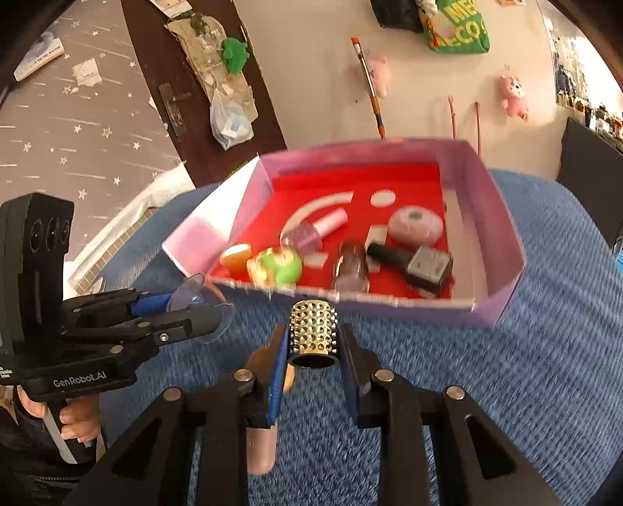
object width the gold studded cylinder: 2.1 cm
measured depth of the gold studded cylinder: 10.6 cm
